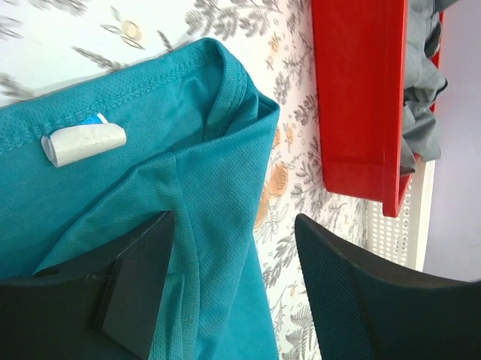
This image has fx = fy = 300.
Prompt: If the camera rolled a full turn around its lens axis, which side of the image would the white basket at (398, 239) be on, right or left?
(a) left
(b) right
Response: (b) right

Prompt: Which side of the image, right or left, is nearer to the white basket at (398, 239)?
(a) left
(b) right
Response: (b) right

